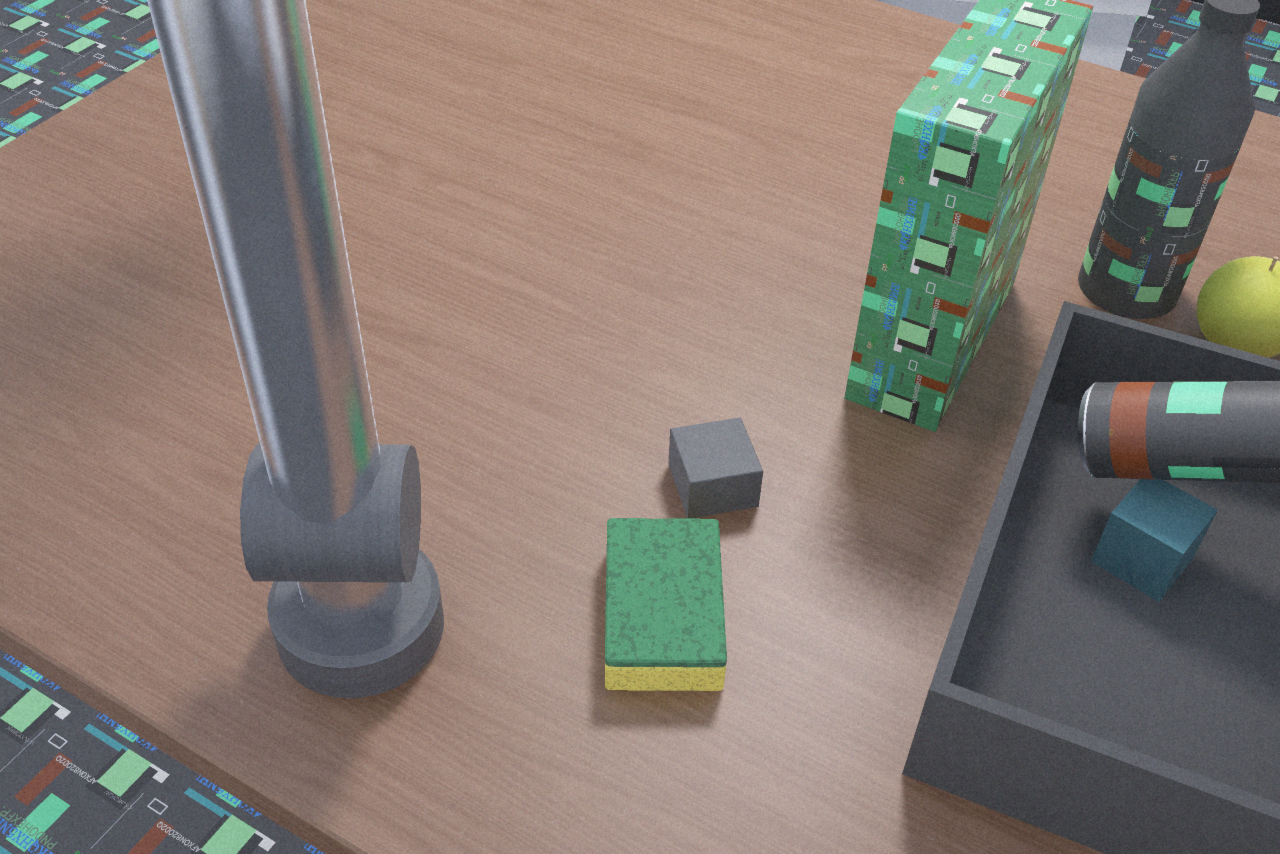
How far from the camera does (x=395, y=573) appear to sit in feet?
2.015

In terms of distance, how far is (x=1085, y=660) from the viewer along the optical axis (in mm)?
695

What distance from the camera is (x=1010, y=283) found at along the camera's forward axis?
0.895 m

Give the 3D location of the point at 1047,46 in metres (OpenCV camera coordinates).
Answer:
(0.226, -0.211, 0.733)

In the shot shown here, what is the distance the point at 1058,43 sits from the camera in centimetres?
73.5

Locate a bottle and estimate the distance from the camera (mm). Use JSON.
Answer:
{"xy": [1172, 168], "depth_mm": 811}

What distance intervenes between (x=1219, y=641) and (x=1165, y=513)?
7.3 cm

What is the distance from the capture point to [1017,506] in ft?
2.524

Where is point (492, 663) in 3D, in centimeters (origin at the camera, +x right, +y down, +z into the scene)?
(-7.7, 12.4, 69.0)

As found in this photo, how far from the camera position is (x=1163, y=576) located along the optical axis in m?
0.711

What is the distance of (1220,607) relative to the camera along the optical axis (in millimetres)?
721

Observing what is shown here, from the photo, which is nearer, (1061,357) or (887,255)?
(887,255)

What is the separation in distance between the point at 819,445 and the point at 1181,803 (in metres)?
0.304

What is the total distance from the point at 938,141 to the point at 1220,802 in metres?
0.343

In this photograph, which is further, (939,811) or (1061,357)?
(1061,357)

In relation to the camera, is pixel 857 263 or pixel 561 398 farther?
pixel 857 263

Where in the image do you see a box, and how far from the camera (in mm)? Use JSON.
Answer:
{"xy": [960, 202], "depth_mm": 700}

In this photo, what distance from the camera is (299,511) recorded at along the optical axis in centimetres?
59.6

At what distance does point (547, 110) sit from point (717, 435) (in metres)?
0.409
